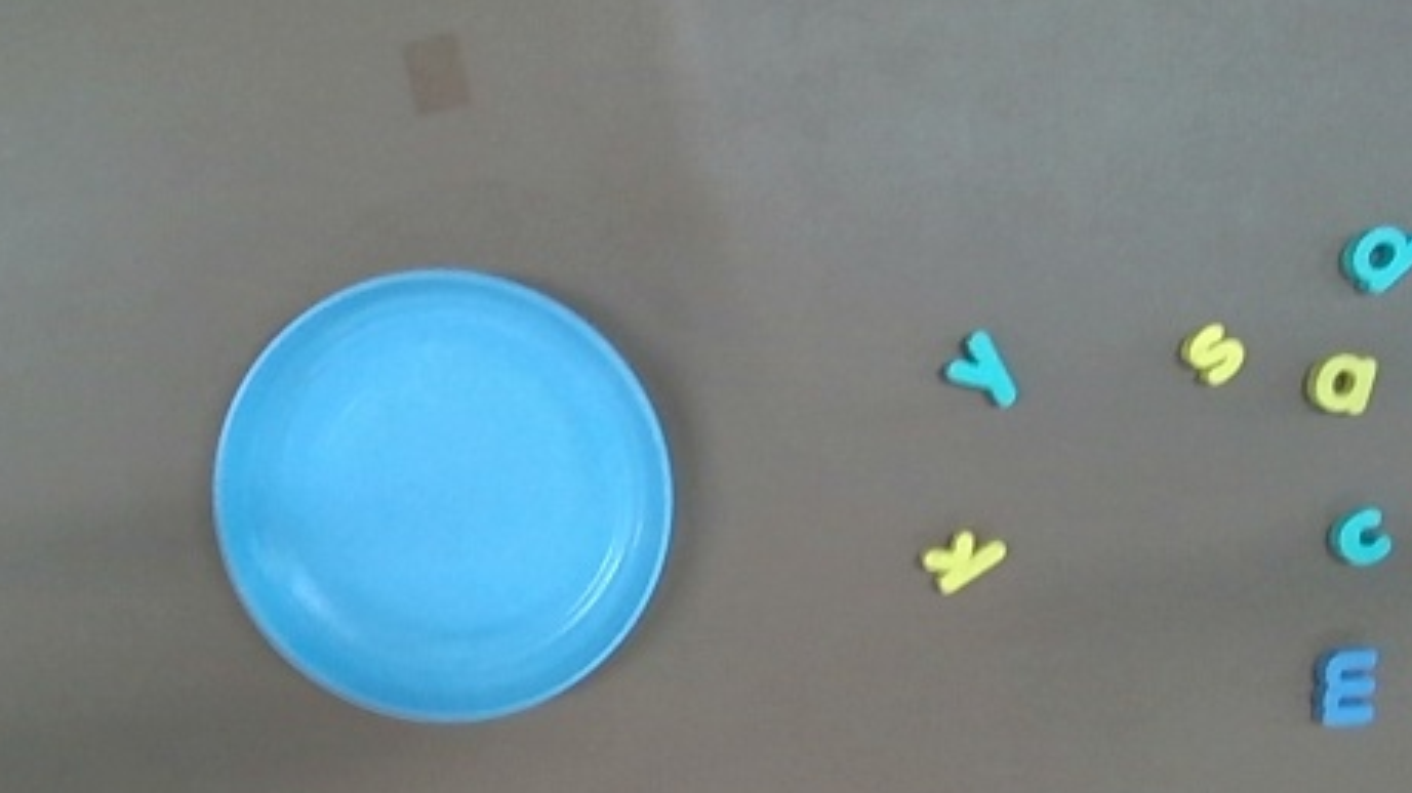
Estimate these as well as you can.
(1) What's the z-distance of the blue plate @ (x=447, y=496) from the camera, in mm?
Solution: 536
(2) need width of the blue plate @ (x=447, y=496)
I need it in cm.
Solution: 20.0
